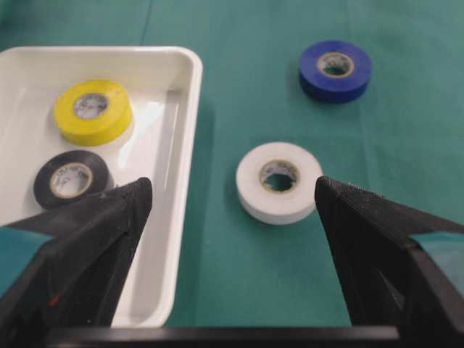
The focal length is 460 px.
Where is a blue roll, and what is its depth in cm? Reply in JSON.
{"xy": [334, 67], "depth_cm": 49.9}
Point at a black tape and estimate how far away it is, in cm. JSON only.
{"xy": [51, 199], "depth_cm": 39.9}
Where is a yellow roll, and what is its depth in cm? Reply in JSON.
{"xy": [92, 112], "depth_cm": 45.6}
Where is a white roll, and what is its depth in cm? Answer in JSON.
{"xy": [274, 206], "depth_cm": 39.1}
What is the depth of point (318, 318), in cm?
35.6
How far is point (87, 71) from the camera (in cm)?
48.8
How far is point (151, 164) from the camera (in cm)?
44.2
